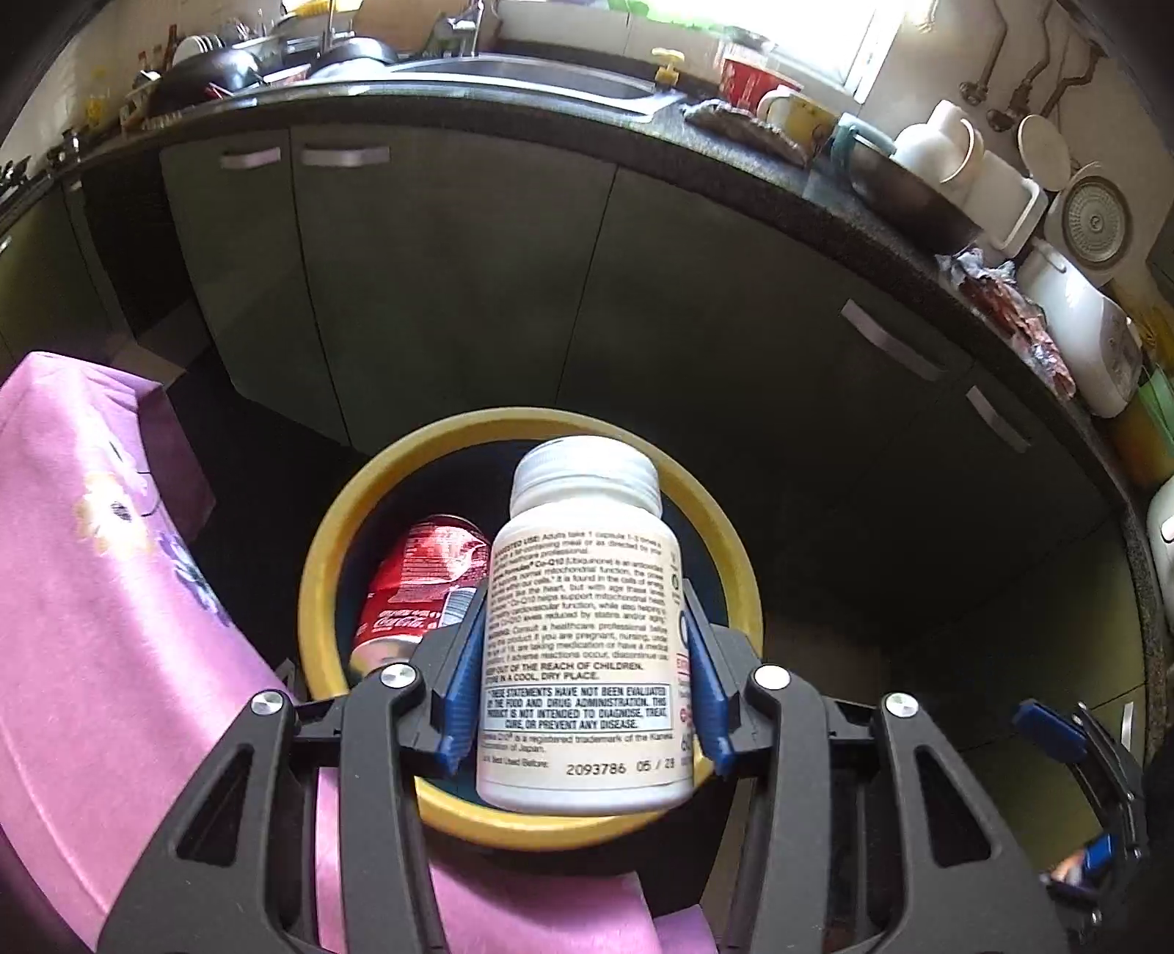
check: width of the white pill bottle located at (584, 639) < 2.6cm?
no
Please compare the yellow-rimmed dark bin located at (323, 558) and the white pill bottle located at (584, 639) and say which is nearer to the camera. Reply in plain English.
Checking the yellow-rimmed dark bin located at (323, 558) against the white pill bottle located at (584, 639), the one with less depth is the white pill bottle.
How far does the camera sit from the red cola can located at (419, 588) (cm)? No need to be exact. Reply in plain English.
Measured from the camera, the red cola can located at (419, 588) is 20cm away.
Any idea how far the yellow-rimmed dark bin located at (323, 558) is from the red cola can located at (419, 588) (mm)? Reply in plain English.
As the crow flies, the yellow-rimmed dark bin located at (323, 558) to the red cola can located at (419, 588) is 48mm.
